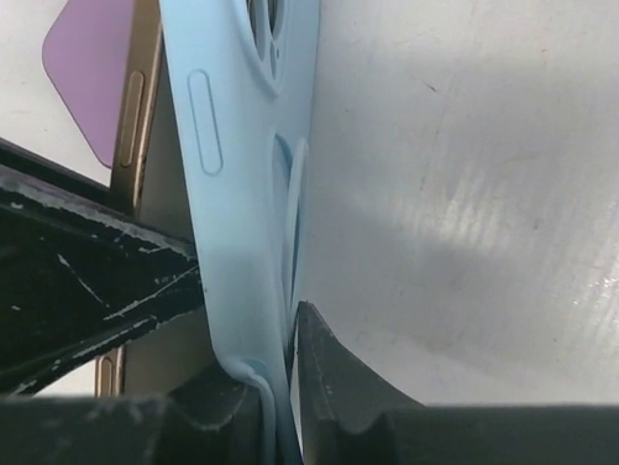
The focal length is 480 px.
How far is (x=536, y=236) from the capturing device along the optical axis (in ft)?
0.423

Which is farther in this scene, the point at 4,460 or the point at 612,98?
the point at 612,98

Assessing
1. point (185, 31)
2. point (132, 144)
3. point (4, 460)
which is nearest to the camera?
point (4, 460)

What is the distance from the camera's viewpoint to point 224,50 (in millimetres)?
79

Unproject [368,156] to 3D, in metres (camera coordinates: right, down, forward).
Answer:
(0.018, -0.023, 0.147)

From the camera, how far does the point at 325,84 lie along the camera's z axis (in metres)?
0.151

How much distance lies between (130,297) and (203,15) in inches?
2.16

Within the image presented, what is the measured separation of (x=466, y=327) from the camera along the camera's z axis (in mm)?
137

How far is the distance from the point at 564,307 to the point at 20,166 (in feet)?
0.438

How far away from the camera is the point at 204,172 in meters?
0.081

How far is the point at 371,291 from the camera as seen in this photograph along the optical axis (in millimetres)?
148

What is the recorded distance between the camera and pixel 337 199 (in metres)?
0.151

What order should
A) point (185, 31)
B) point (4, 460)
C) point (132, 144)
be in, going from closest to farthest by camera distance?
point (4, 460) → point (185, 31) → point (132, 144)

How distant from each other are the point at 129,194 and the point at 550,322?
0.113 m

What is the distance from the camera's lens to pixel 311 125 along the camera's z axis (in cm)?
15.3

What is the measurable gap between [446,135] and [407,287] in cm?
4.5

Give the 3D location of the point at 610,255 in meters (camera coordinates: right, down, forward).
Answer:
(0.076, 0.006, 0.123)

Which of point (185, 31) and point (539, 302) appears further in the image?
point (539, 302)

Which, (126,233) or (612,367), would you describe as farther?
(612,367)

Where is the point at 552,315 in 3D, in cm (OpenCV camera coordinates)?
(6.5, 2.2, 12.8)

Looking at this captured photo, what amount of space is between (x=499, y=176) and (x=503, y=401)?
0.062 meters

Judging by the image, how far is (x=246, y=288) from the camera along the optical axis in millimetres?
84

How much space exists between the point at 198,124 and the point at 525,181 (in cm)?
9.1
